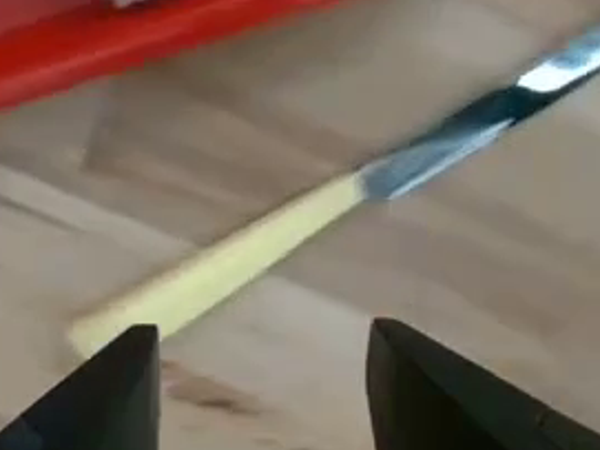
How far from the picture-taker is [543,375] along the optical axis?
0.269 meters

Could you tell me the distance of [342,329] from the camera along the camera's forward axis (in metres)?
0.256

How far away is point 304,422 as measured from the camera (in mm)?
263

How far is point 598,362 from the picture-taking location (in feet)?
0.884

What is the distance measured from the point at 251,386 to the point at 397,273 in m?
0.065

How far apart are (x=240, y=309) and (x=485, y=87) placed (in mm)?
109

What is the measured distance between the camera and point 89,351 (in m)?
0.246

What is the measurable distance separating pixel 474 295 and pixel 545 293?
0.079ft

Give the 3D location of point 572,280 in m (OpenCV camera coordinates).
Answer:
(0.092, 0.019, 0.260)

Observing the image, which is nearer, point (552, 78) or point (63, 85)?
point (63, 85)

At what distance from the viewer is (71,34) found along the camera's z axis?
0.687ft

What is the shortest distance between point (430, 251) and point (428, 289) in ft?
0.044

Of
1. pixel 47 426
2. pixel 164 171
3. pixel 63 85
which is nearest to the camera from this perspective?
pixel 47 426

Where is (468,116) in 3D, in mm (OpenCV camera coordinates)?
(53, -35, 242)

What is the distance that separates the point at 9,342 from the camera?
0.799 feet

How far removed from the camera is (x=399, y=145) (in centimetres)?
24.2

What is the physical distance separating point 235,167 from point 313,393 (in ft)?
0.285

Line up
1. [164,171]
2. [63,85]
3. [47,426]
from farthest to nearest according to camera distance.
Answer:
1. [164,171]
2. [63,85]
3. [47,426]

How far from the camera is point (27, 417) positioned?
0.070 meters

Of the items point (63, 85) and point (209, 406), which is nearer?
point (63, 85)

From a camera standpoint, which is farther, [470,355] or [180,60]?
[470,355]

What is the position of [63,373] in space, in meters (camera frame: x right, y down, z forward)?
(-0.085, 0.054, 0.248)

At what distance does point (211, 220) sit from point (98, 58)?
0.066 metres
